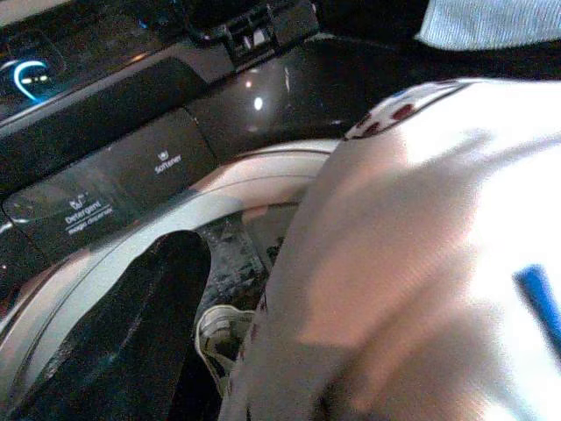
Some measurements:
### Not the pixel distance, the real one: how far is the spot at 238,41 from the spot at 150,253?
Approx. 25.8 cm

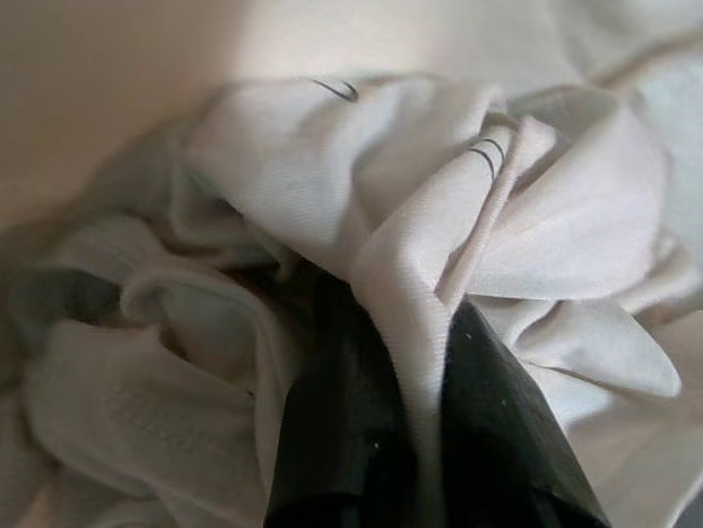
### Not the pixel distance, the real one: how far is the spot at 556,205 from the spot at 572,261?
Approx. 1.2 cm

